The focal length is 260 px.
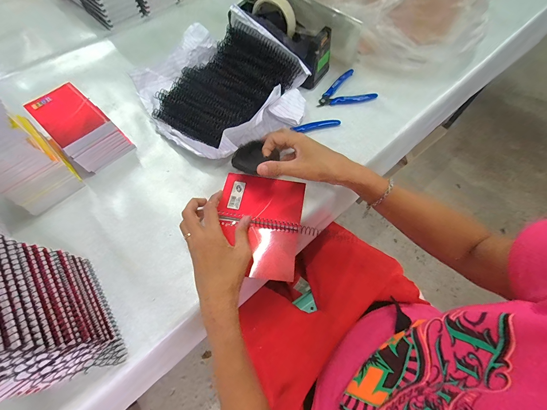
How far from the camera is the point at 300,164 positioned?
35.6cm

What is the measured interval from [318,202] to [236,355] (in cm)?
24.8

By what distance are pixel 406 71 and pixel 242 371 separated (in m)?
0.600

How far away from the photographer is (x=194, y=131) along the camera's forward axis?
1.429 feet

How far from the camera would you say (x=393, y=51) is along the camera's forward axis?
1.624 feet

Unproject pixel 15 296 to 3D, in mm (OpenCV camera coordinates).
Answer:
(-237, 84, 238)

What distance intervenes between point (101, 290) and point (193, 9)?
0.673 m

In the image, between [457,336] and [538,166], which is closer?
[457,336]

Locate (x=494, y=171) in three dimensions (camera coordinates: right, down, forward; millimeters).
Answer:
(1073, -164, 1258)

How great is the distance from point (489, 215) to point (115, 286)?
1.455 metres

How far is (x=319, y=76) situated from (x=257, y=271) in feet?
1.294

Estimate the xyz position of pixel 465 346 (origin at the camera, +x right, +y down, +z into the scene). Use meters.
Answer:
(0.188, 0.138, 0.253)

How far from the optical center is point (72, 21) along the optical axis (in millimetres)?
615

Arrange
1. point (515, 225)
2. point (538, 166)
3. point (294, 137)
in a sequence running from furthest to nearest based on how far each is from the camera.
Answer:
point (538, 166)
point (515, 225)
point (294, 137)

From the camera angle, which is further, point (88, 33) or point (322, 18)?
point (88, 33)

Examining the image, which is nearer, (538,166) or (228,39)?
(228,39)

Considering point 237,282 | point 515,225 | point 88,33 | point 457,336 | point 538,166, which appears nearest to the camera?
point 457,336

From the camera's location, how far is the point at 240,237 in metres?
0.360

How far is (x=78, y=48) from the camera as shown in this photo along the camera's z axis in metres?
0.579

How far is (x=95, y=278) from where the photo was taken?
35.9 cm

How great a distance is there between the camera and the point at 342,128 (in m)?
0.481

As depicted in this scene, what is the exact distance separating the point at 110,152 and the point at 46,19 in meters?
0.475

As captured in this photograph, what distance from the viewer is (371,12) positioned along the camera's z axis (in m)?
0.436
